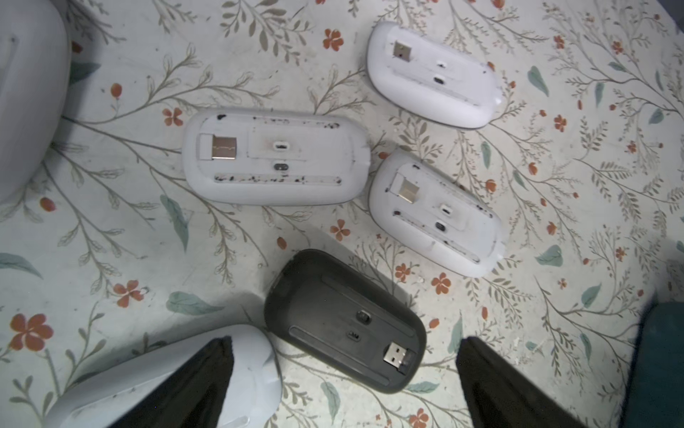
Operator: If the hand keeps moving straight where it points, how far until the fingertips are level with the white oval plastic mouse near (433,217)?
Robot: ~8.5 centimeters
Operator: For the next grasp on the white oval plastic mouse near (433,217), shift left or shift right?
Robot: Right
